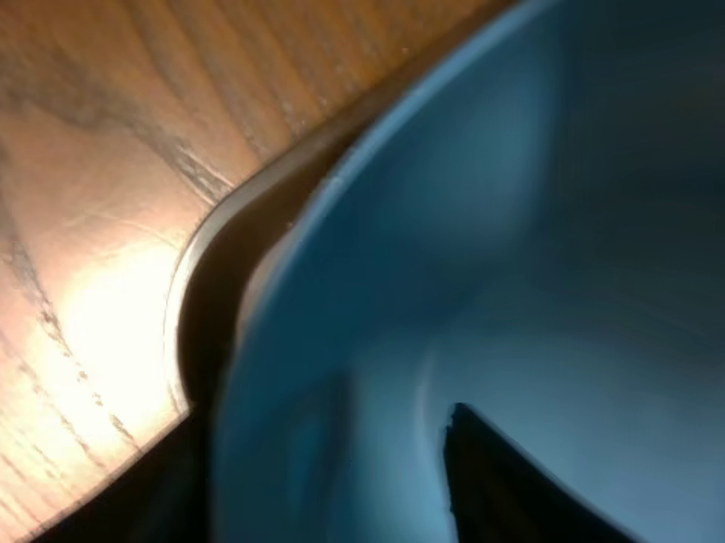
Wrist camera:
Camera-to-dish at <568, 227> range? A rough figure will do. 0.12m
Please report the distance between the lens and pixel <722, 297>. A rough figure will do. 0.12m
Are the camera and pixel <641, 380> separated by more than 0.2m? No
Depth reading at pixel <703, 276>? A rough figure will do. 0.12m
